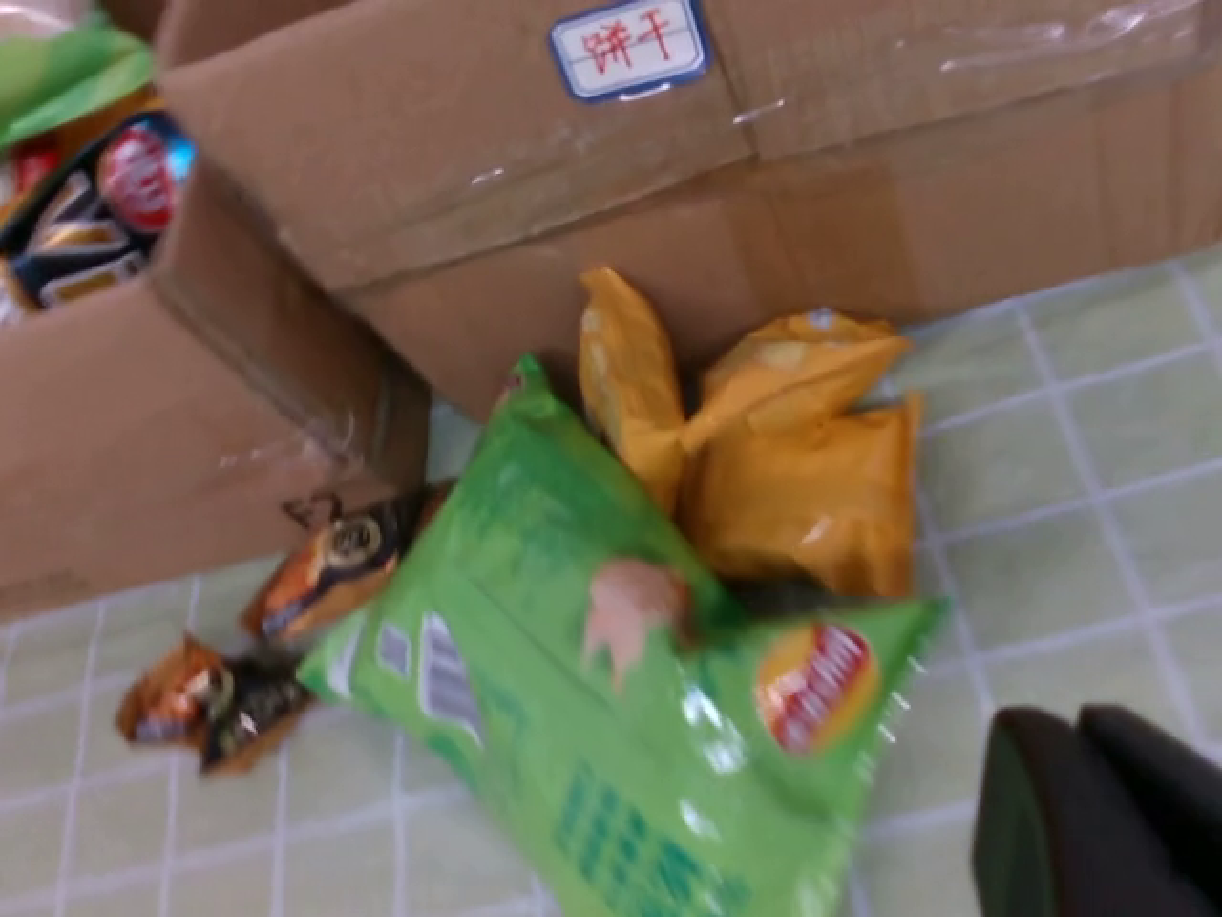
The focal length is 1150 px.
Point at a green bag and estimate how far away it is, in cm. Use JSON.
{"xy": [611, 726], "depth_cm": 29.8}
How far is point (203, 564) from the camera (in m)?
0.47
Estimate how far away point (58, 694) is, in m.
0.48
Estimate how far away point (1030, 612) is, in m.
0.34
